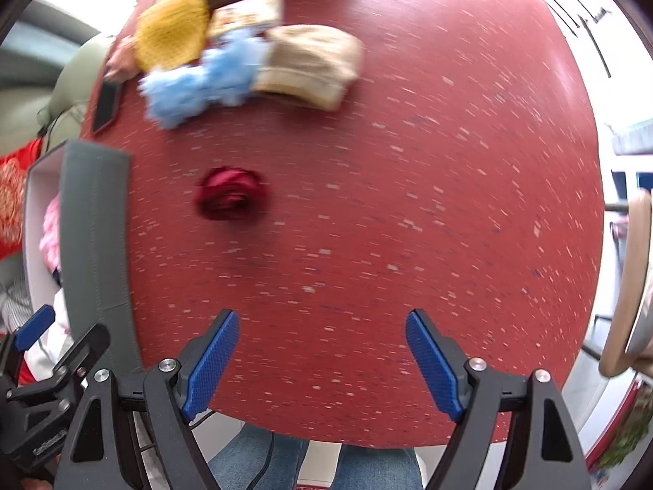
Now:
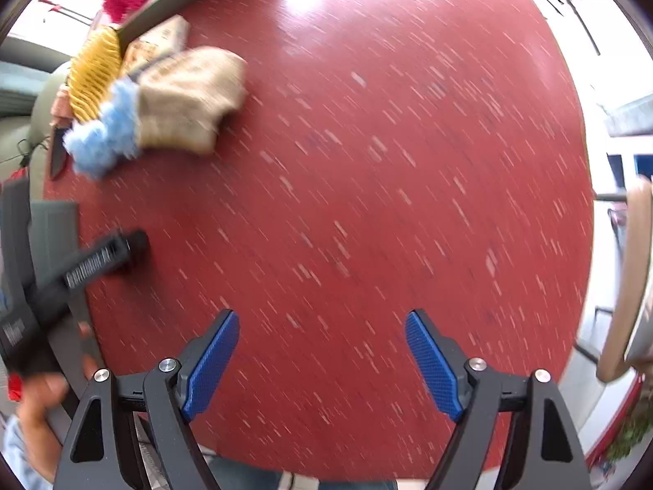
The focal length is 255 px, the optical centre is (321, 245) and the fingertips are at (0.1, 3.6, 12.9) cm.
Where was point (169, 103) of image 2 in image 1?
[307, 60]
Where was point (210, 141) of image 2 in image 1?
[336, 101]
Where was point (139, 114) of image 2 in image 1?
[269, 62]
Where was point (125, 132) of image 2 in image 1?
[231, 80]
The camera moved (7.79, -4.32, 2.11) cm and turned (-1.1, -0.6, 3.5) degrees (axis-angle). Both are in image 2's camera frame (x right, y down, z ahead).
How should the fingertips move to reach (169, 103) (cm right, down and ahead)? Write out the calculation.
Same point in image 1: (307, 60)
Lens distortion: too large to triangulate
Estimated depth ≈ 11.8 cm
Right of the camera ≈ -9.4 cm
Down from the camera ≈ -8.7 cm
Offset = (right, down, depth) - fingertips = (-9.4, -8.7, 11.8) - (0.1, 3.6, 12.9) = (-9.5, -12.3, -1.1) cm
Between the fingers? no
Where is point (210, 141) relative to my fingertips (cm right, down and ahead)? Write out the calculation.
Same point in image 1: (336, 101)
Lens distortion: too large to triangulate
Estimated depth ≈ 14.7 cm
Right of the camera ≈ -7.4 cm
Down from the camera ≈ -6.9 cm
Offset = (right, down, depth) - fingertips = (-7.4, -6.9, 14.7) - (0.1, 3.6, 12.9) = (-7.5, -10.5, 1.8) cm
Between the fingers? no
